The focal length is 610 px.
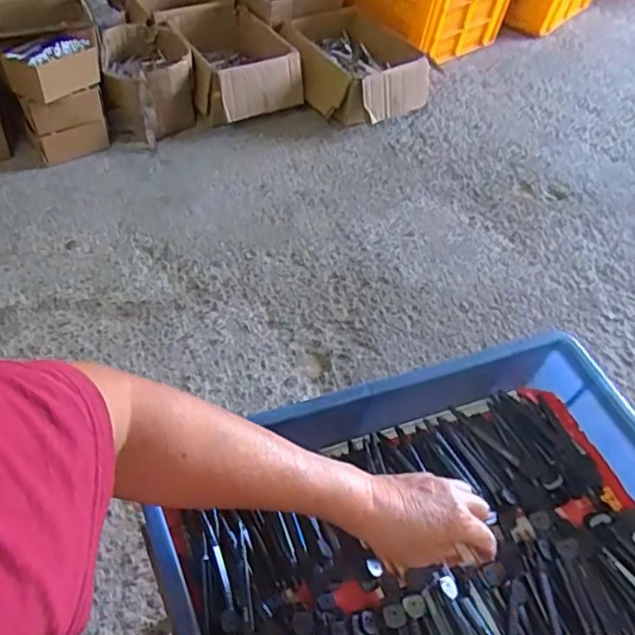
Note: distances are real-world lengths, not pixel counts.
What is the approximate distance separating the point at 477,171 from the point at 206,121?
605 mm

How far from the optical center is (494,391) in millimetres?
629

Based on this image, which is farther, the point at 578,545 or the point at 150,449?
the point at 578,545

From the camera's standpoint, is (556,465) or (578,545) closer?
(578,545)

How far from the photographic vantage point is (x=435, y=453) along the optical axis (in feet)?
1.92

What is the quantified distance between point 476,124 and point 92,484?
1.42 m

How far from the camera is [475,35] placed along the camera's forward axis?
164.1 centimetres

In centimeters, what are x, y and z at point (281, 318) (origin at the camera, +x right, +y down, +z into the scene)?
(-6.8, 0.5, 109.8)

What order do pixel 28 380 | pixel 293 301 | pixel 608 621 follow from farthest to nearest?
1. pixel 293 301
2. pixel 608 621
3. pixel 28 380

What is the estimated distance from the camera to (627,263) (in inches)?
49.74

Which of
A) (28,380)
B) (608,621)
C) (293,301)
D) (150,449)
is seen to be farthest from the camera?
(293,301)

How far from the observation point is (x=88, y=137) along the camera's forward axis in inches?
49.61

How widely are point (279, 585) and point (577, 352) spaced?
34.7cm

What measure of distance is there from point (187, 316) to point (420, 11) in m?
0.93

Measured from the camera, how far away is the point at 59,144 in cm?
125.0

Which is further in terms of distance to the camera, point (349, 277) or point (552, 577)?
point (349, 277)

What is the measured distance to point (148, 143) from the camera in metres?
1.34

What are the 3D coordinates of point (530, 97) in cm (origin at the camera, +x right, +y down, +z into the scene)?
(49.2, -51.3, 157.5)

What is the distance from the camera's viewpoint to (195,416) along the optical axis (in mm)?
350

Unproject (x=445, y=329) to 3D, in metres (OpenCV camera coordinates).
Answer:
(0.222, 0.026, 1.130)

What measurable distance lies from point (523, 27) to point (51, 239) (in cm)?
133.2

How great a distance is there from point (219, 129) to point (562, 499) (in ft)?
3.64

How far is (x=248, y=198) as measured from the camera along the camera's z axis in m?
1.30
